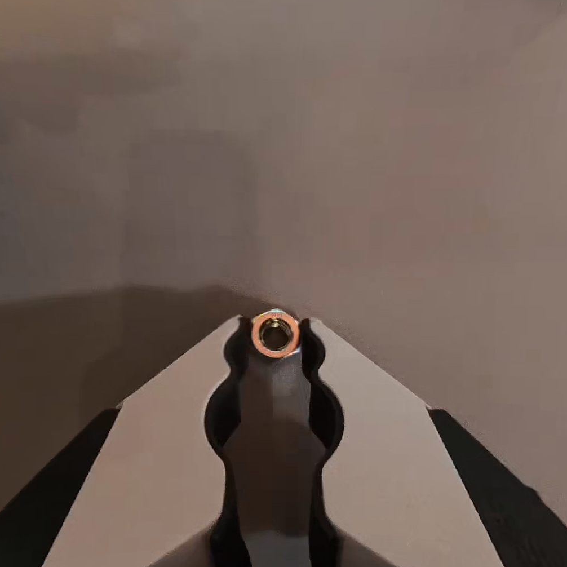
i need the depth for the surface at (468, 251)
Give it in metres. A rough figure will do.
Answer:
0.17 metres, roughly.
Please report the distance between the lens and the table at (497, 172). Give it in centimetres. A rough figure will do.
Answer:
It's about 19 centimetres away.
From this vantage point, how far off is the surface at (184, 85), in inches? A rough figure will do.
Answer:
Estimated at 8 inches.
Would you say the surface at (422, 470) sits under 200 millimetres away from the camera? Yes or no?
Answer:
yes
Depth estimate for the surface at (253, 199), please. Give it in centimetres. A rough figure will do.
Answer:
That's 18 centimetres.
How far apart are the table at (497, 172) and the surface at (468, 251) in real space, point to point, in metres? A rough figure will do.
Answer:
Straight line: 0.04 metres.
